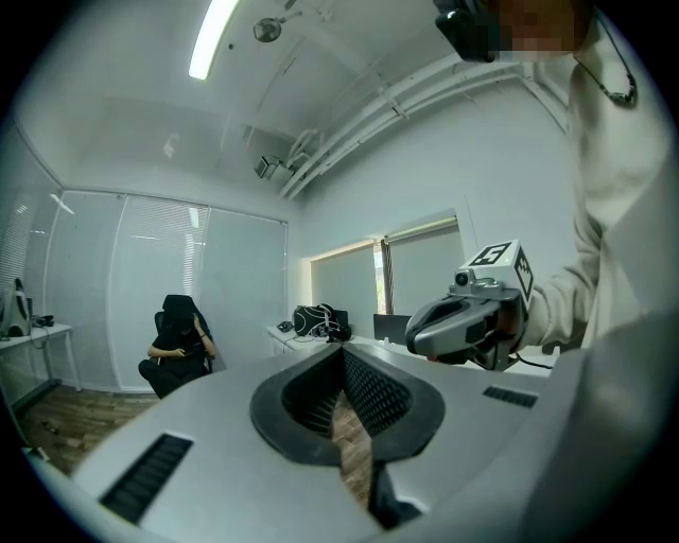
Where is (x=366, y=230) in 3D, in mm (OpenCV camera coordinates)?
(268, -383, 1607)

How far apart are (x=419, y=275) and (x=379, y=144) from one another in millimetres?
1515

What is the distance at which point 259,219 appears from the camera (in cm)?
215.9

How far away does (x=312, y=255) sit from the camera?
7.658ft

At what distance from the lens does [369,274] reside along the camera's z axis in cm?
169.1

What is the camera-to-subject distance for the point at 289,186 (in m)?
2.197

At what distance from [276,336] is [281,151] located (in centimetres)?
302.5

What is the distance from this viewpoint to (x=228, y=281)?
178.3cm

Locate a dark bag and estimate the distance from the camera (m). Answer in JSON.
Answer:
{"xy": [318, 320], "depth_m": 1.687}

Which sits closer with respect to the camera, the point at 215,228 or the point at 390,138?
the point at 390,138

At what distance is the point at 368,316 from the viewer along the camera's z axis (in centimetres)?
165.7

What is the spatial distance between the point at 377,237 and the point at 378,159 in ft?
2.888

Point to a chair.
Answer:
(178,303)

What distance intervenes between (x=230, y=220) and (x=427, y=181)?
7.630 feet

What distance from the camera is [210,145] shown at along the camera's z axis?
5.398 feet

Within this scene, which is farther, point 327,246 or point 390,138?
point 327,246

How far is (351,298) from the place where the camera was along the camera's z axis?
1859mm

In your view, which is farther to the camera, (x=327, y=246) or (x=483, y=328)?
(x=327, y=246)

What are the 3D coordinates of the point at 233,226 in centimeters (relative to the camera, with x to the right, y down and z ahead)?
(-144.2, -56.3, 190.4)
